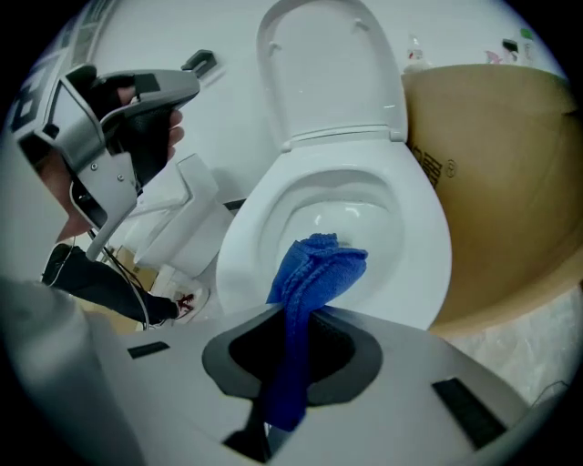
The point at (305, 160) is at a depth of 14 in.
The direct distance between the point at (216, 121) and the point at (365, 175) works out to 39 in.
The depth of the point at (332, 177) is 13 in.
